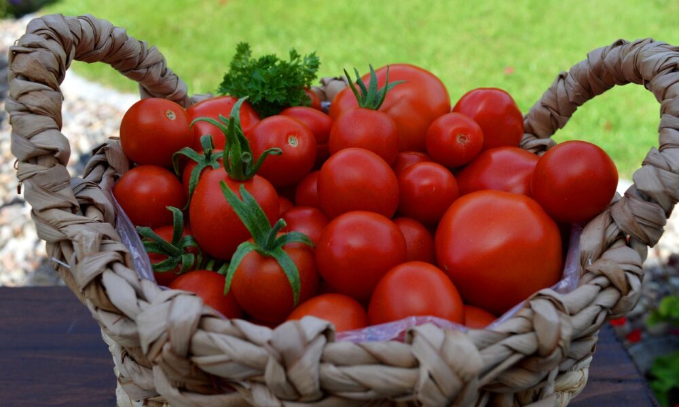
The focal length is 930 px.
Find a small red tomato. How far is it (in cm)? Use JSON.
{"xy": [415, 295], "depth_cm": 43.7}
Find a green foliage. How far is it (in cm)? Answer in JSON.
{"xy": [270, 79], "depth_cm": 60.4}
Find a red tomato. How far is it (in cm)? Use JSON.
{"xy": [498, 249], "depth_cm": 47.8}
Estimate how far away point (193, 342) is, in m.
0.405
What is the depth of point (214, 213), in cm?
48.6
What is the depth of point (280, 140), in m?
0.529
